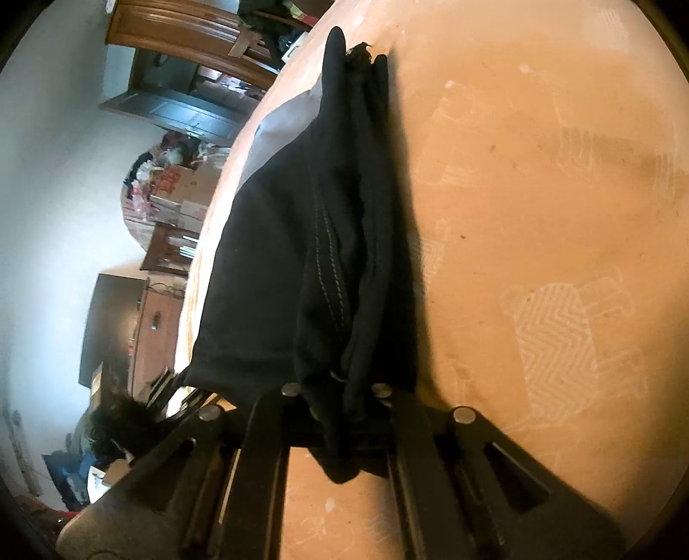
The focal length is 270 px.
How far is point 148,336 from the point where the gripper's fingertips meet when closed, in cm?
162.7

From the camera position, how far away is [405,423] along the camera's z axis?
70 mm

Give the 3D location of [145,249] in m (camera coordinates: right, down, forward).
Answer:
(-1.560, -0.209, 1.697)

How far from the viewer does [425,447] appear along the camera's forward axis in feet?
0.194

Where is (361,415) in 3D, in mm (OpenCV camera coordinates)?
(7, 49, 84)

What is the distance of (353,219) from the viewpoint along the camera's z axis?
133 millimetres

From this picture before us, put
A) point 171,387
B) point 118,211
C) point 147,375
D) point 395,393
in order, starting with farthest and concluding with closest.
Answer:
point 118,211, point 147,375, point 171,387, point 395,393

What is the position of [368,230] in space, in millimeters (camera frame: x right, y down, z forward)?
(13, -22, 128)

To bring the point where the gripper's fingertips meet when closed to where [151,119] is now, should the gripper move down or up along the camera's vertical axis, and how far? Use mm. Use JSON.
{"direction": "up", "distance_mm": 1497}

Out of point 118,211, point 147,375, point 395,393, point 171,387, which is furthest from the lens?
point 118,211

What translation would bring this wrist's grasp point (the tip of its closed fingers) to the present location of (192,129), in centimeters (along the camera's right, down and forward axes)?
(-136.7, -137.6, 176.4)

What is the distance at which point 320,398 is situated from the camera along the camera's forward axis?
89mm

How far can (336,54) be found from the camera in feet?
0.540

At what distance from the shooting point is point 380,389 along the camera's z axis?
9.0cm

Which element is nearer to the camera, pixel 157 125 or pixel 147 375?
pixel 147 375

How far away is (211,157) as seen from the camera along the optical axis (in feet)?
6.296

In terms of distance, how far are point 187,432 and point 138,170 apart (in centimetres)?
233.7

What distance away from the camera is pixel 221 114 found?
214.5 centimetres

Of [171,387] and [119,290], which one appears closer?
[171,387]

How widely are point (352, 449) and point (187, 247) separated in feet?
6.808

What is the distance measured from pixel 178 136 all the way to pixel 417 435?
2.694 meters

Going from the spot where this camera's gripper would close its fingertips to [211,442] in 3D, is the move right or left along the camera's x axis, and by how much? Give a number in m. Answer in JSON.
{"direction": "left", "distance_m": 0.036}

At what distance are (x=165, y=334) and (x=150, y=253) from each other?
73.3 cm

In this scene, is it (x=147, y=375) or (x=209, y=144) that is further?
(x=209, y=144)

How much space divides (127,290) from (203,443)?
1969 mm

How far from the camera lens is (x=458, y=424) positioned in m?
0.065

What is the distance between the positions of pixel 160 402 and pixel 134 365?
1.339 m
